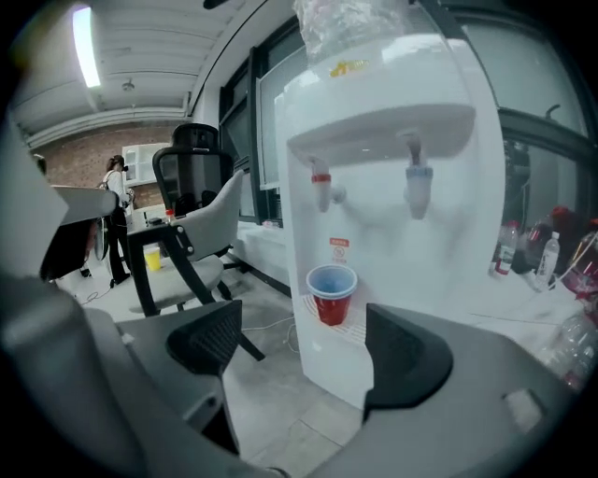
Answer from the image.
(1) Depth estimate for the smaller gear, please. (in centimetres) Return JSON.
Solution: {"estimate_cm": null}
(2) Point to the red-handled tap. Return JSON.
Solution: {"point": [321, 186]}
